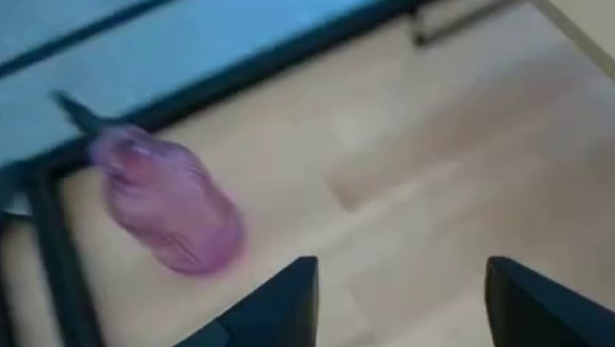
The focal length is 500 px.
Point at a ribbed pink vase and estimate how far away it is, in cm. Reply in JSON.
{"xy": [171, 207], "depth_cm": 29.0}
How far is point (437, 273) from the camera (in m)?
0.353
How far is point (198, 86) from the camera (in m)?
0.422
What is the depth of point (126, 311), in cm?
35.1
